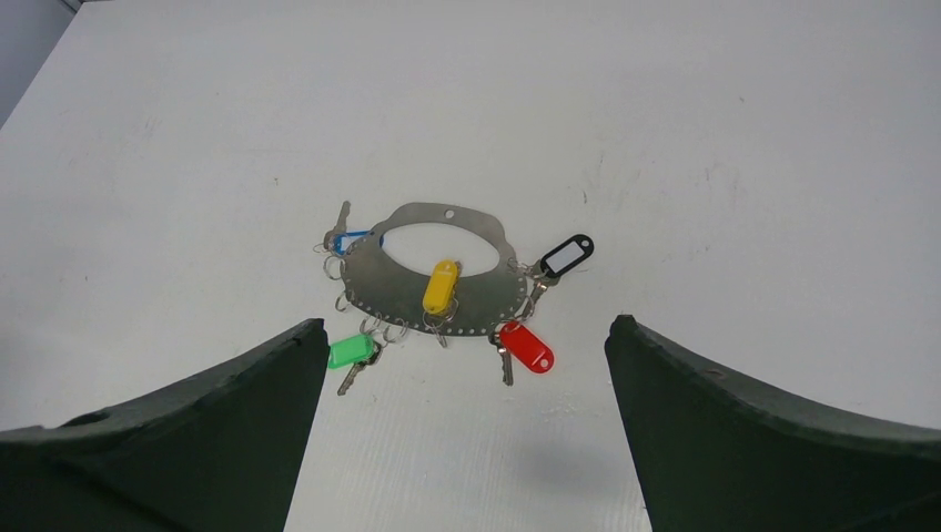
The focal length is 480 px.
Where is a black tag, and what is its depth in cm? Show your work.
Position in the image: (576, 248)
Edge pixels: (543, 271), (591, 239)
Span in the image = √((591 - 543)² + (271 - 239)²) = 58 px
Physical span ≈ 4.8 cm
Depth = focal length · physical span / span in the image = 480 · 4.8 / 58 = 39.7 cm
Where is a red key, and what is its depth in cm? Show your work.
Position in the image: (520, 343)
Edge pixels: (504, 327), (549, 368)
Span in the image = √((549 - 504)² + (368 - 327)²) = 61 px
Physical span ≈ 4.8 cm
Depth = focal length · physical span / span in the image = 480 · 4.8 / 61 = 37.8 cm
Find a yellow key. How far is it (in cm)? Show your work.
Position in the image: (439, 293)
Edge pixels: (433, 313), (449, 259)
Span in the image = √((449 - 433)² + (313 - 259)²) = 56 px
Physical span ≈ 5.0 cm
Depth = focal length · physical span / span in the image = 480 · 5.0 / 56 = 42.9 cm
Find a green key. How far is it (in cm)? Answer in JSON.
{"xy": [351, 349], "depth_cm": 41.1}
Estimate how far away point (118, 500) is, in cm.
6.1
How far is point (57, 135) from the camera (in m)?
0.637
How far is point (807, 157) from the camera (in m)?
0.383
